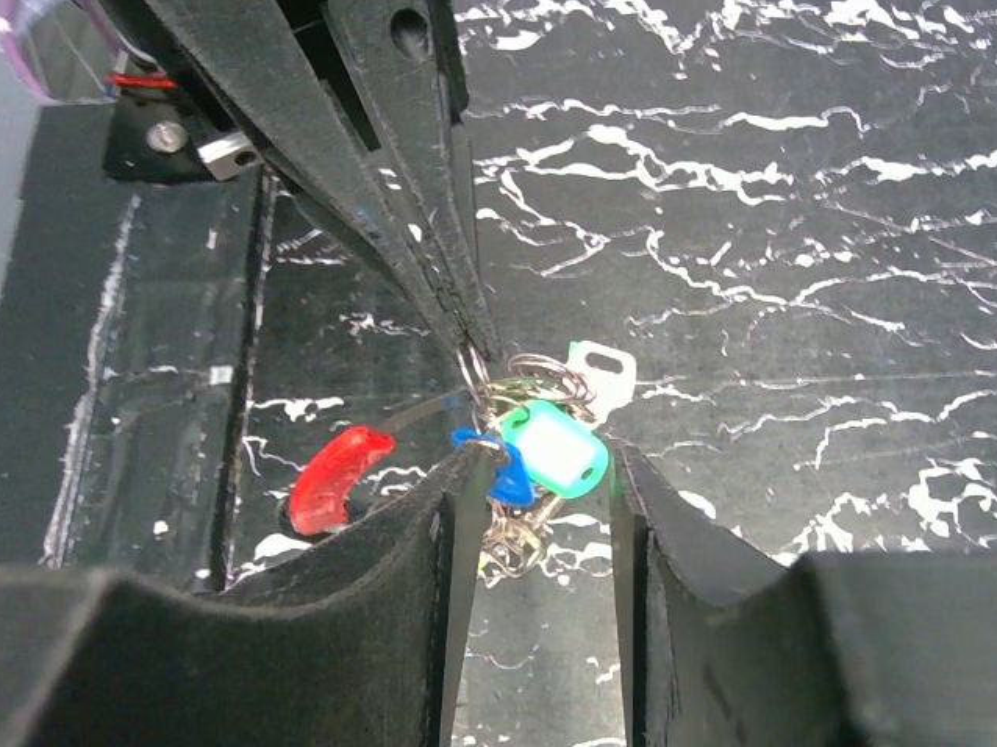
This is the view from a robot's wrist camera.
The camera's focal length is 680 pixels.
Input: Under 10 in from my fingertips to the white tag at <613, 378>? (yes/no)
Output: yes
